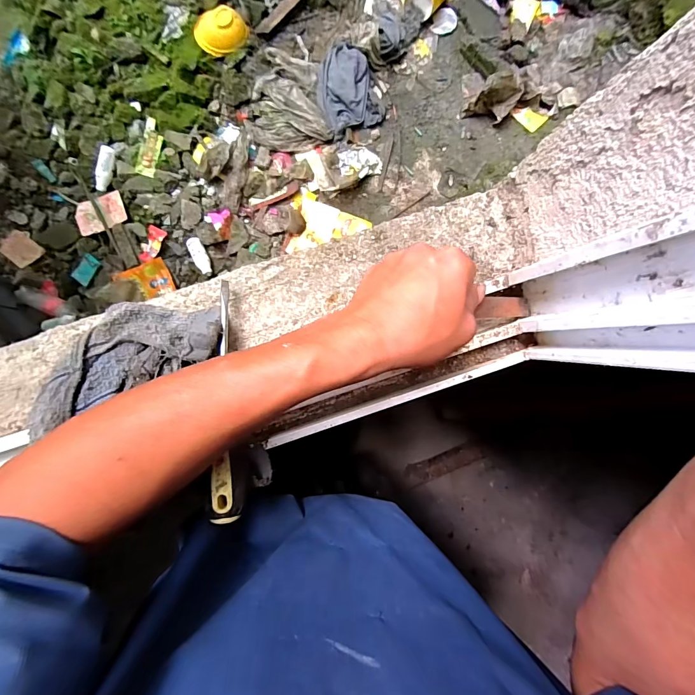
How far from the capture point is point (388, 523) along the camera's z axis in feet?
1.245

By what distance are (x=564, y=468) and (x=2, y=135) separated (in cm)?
225.9

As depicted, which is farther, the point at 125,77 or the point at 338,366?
the point at 125,77

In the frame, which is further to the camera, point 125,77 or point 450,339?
point 125,77

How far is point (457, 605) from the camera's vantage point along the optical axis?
0.937 feet

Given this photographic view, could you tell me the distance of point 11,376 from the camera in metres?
0.332

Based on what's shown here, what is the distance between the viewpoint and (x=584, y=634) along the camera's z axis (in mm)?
257

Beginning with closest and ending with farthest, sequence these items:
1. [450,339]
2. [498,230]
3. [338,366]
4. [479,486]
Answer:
[338,366]
[450,339]
[498,230]
[479,486]

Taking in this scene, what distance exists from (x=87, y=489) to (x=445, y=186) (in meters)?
1.313

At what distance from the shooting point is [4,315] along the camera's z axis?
3.764 ft

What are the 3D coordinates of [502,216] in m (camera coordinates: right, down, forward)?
(0.151, -0.127, 0.357)

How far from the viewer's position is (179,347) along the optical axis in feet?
0.987

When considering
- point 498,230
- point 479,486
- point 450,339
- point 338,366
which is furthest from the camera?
point 479,486

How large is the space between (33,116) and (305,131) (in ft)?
3.024

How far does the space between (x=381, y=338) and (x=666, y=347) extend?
0.173 meters

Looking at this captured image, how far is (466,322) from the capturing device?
0.248 metres

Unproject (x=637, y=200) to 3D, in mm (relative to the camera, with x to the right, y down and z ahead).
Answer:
(178, -90, 225)

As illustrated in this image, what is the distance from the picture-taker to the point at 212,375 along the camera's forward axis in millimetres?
211

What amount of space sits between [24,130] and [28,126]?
0.021 metres

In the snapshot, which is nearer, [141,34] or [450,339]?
[450,339]

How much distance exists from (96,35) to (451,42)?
121.1cm

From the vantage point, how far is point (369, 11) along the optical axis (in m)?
1.257

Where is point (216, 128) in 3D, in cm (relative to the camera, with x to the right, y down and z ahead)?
(-44.7, -74.8, 125.3)
